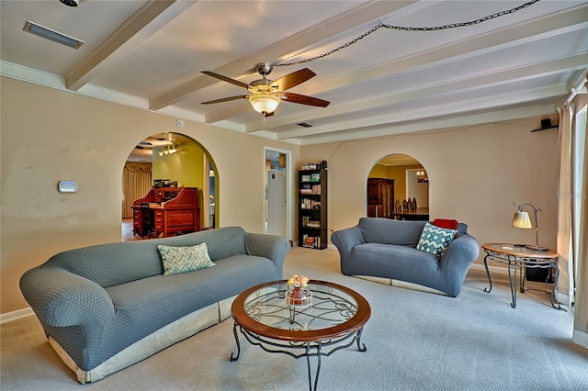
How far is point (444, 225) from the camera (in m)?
3.97
